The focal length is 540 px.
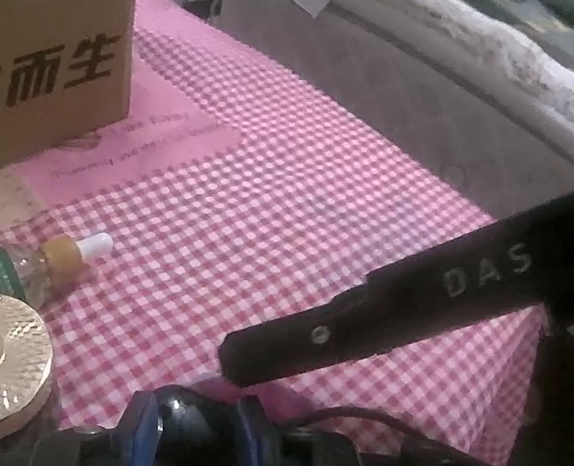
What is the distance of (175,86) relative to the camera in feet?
1.250

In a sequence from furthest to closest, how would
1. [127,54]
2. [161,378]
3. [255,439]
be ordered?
1. [127,54]
2. [161,378]
3. [255,439]

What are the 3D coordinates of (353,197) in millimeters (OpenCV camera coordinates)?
(40, -22, 325)

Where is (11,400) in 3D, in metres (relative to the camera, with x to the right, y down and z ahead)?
(-0.081, 0.050, 0.142)

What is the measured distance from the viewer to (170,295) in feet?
0.774

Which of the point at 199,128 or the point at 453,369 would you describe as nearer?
the point at 453,369

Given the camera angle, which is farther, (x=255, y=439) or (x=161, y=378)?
(x=161, y=378)

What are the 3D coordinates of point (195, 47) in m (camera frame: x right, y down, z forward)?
(-0.070, -0.152, 0.423)

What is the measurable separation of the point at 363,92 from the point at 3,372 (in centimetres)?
60.1

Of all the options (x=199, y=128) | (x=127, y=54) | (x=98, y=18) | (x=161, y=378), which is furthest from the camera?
(x=199, y=128)

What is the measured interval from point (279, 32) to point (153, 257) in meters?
0.563

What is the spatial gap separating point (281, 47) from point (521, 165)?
0.371 meters

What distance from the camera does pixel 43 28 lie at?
0.811ft

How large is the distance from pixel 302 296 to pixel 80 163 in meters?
0.148

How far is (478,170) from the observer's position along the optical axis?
23.54 inches

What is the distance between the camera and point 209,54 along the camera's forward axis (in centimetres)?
42.0

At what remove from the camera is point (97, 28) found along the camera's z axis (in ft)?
0.903

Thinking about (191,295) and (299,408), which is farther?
(191,295)

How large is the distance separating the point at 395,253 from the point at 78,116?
0.200 m

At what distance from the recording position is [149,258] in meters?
0.250

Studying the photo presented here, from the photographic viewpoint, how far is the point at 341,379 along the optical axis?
0.730ft

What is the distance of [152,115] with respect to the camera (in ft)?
1.126

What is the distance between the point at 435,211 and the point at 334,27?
16.17 inches
